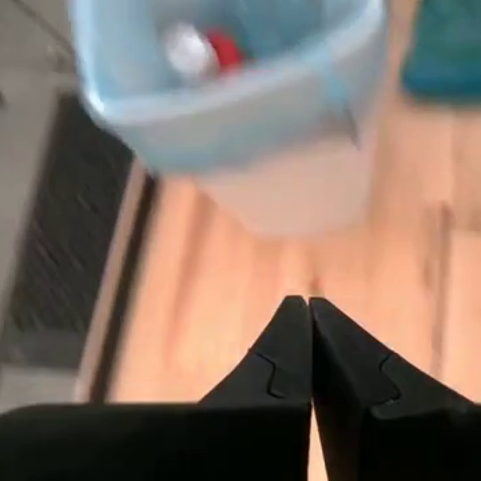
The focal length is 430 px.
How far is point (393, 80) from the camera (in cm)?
54.1
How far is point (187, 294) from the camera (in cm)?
51.5
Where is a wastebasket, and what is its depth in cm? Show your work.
Location: (263, 132)
Endpoints: (94, 117), (372, 117)
Size in the image = 372 - 94 = 278 px
Real size: about 16.6 cm
Depth = focal length * real size / size in the image = 430 * 16.6 / 278 = 25.7 cm
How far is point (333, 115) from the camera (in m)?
0.254
